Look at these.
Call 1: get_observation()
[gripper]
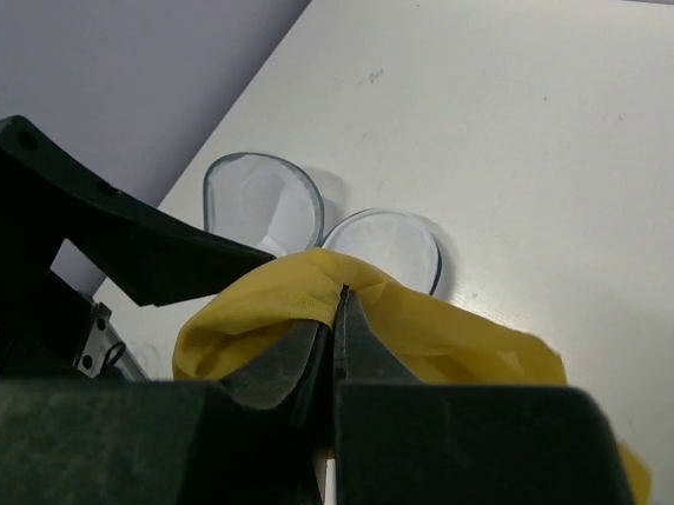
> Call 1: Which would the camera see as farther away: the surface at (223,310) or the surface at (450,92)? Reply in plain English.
The surface at (450,92), by depth.
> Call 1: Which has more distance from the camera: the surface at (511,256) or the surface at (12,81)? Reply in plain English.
I'd go with the surface at (12,81).
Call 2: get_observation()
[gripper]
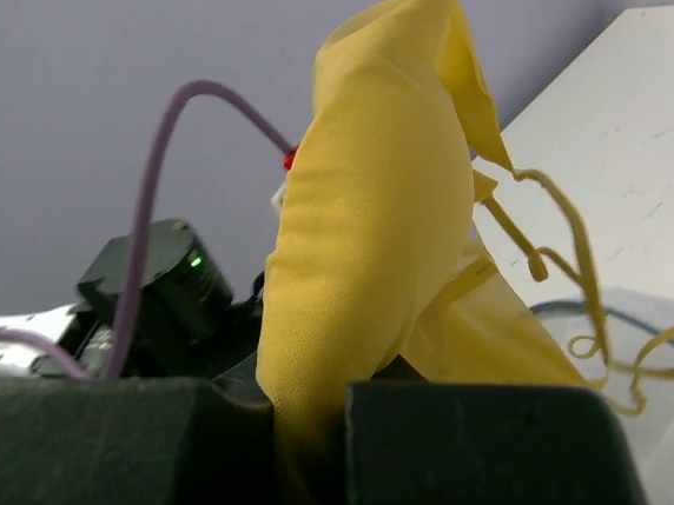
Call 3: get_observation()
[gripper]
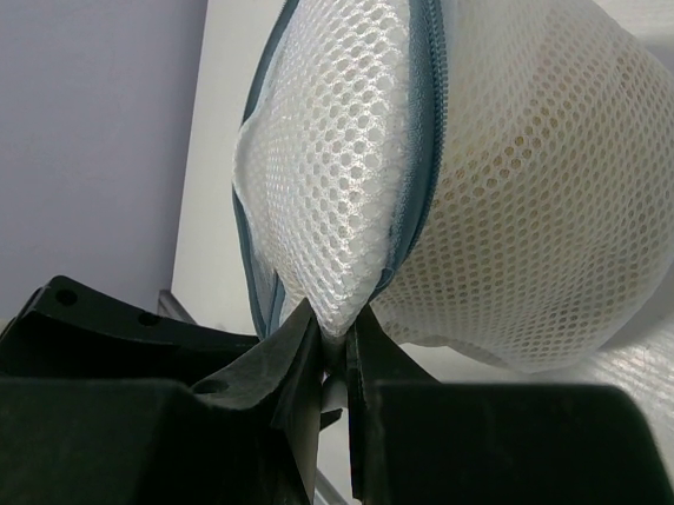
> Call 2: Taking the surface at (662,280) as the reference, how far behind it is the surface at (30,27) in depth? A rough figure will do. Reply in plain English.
Close to 154 mm.
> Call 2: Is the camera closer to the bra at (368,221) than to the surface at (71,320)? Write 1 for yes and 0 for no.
1
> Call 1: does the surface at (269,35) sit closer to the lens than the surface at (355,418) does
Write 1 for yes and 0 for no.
0
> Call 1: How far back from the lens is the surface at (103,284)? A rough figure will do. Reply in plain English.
785 mm.
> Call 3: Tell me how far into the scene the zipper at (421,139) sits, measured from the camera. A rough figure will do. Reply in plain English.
Estimated at 94 mm.
